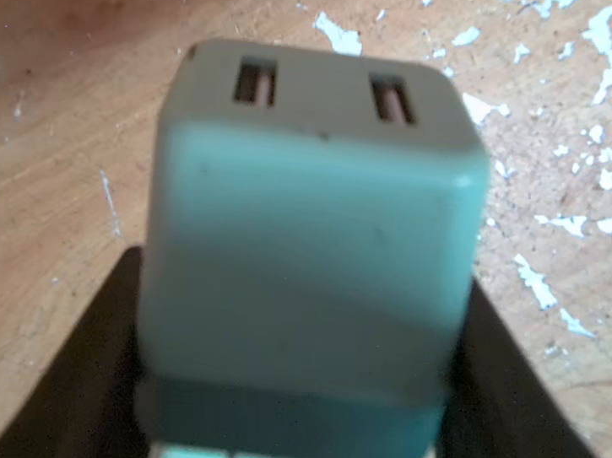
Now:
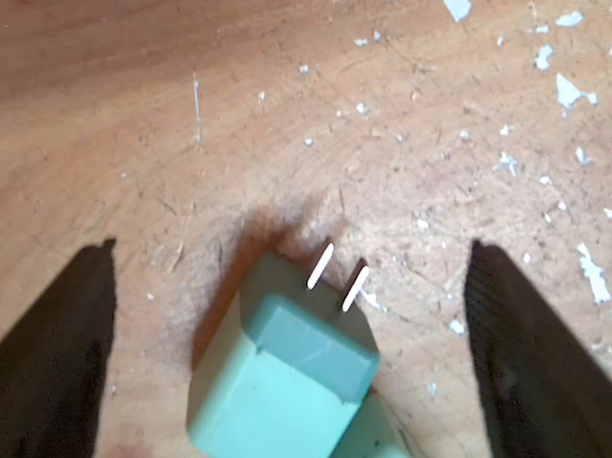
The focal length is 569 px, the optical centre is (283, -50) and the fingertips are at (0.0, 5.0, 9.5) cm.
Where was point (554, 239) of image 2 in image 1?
[488, 255]
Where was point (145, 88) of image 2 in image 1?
[58, 196]
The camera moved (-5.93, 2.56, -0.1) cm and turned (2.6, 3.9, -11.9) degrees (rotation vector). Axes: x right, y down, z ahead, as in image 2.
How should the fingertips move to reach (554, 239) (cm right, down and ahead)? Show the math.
Same point in image 1: (488, 255)
Lens distortion: small
With the camera's turn undone = (488, 255) rotated by (-2.6, -3.9, 11.9) degrees = (381, 315)
Shift in x = 381 - 554 = -173 px
Pixels from centre = 381 - 283 = 98 px
Depth = (focal length * move right - pixels from centre * move ahead) / shift = (569 * (-5.93) - 98 * (-0.1)) / (-173) = (-3374.17 - (-9.8)) / (-173) = -3364.37 / (-173) = 19.4 cm
Right of the camera: about 9.2 cm
Down from the camera: about 9.2 cm
From the fingertips = (right, down, depth) - fingertips = (9.2, 9.2, 19.4) - (0.0, 5.0, 9.5) = (9.2, 4.2, 9.9) cm
Between the fingers? no
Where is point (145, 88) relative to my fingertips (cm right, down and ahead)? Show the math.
Same point in image 1: (58, 196)
Lens distortion: small
With the camera's turn undone = (58, 196) rotated by (-2.6, -3.9, 11.9) degrees = (-45, 177)
Shift in x = -45 - 145 = -190 px
Pixels from centre = -45 - 283 = -328 px
Depth = (focal length * move right - pixels from centre * move ahead) / shift = (569 * (-5.93) - (-328) * (-0.1)) / (-190) = (-3374.17 - 32.8) / (-190) = -3406.97 / (-190) = 17.9 cm
Right of the camera: about -4.3 cm
Down from the camera: about 4.1 cm
From the fingertips = (right, down, depth) - fingertips = (-4.3, 4.1, 17.9) - (0.0, 5.0, 9.5) = (-4.3, -0.9, 8.4) cm
Between the fingers? no
